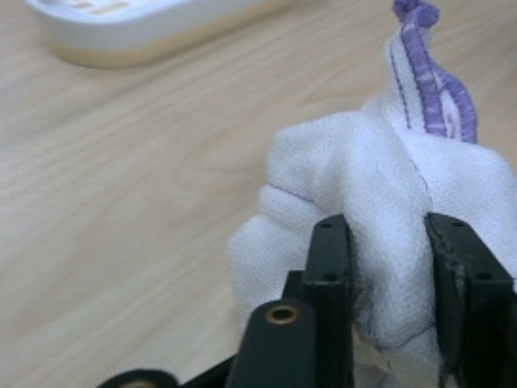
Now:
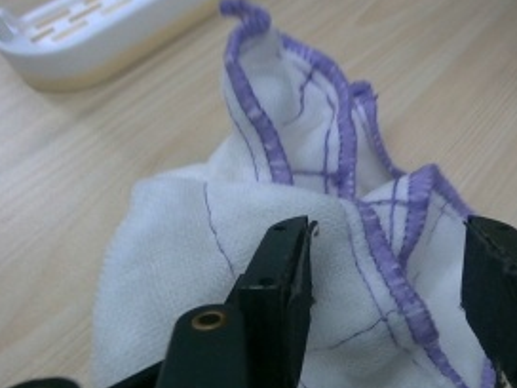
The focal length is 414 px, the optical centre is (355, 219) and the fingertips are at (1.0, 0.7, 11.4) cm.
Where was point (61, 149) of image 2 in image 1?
[98, 123]
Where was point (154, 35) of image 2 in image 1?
[201, 28]
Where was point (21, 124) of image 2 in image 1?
[47, 92]
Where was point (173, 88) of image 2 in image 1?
[219, 82]
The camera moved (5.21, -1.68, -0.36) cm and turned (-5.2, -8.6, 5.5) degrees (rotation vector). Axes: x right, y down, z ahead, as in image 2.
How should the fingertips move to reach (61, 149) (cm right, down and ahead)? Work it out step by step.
Same point in image 1: (98, 123)
Lens distortion: small
Without the rotation = (98, 123) rotated by (5.2, 8.6, -5.5) degrees = (164, 113)
Parallax in x = 164 - 61 = 103 px
Pixels from centre = 164 - 355 = -191 px
Depth = (focal length * move right - pixels from centre * move ahead) / parallax = (414 * 5.21 - (-191) * (-0.36)) / 103 = (2156.94 - 68.76) / 103 = 2088.18 / 103 = 20.3 cm
Right of the camera ≈ -14.6 cm
Down from the camera ≈ -3.5 cm
From the fingertips = (right, down, depth) - fingertips = (-14.6, -3.5, 20.3) - (1.0, 0.7, 11.4) = (-15.6, -4.2, 8.9) cm
Between the fingers? no
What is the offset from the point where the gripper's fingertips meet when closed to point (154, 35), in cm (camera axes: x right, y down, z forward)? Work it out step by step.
Same point in image 1: (201, 28)
Lens distortion: small
Without the rotation = (201, 28) rotated by (5.2, 8.6, -5.5) degrees = (244, 4)
Parallax in x = 244 - 154 = 90 px
Pixels from centre = 244 - 355 = -111 px
Depth = (focal length * move right - pixels from centre * move ahead) / parallax = (414 * 5.21 - (-111) * (-0.36)) / 90 = (2156.94 - 39.96) / 90 = 2116.98 / 90 = 23.5 cm
Right of the camera ≈ -11.6 cm
Down from the camera ≈ -10.6 cm
From the fingertips = (right, down, depth) - fingertips = (-11.6, -10.6, 23.5) - (1.0, 0.7, 11.4) = (-12.6, -11.3, 12.1) cm
Between the fingers? no
